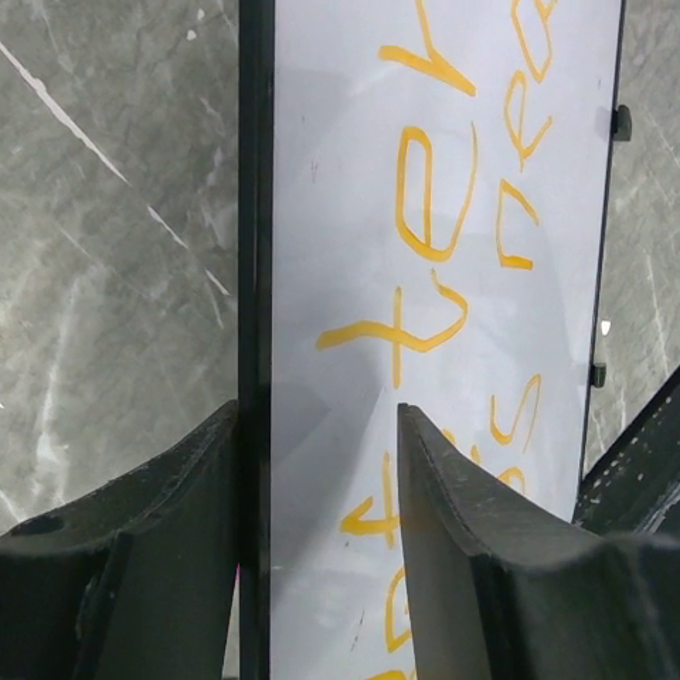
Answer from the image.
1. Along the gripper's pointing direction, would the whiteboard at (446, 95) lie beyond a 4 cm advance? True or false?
True.
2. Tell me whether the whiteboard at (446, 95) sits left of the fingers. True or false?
False.
